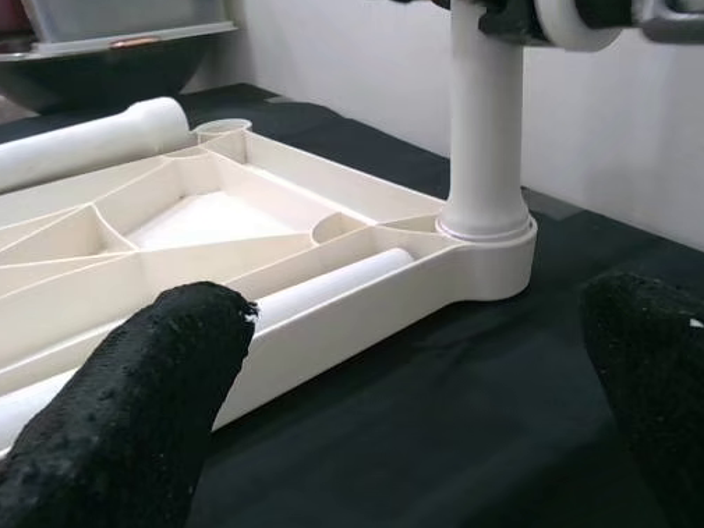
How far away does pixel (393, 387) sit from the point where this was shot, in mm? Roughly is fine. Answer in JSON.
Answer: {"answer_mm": 258}
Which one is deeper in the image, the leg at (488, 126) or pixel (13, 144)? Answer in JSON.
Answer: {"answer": "pixel (13, 144)"}
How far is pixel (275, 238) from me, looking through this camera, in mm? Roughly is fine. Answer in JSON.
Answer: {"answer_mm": 333}
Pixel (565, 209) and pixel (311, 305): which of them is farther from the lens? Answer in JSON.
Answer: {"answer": "pixel (565, 209)"}
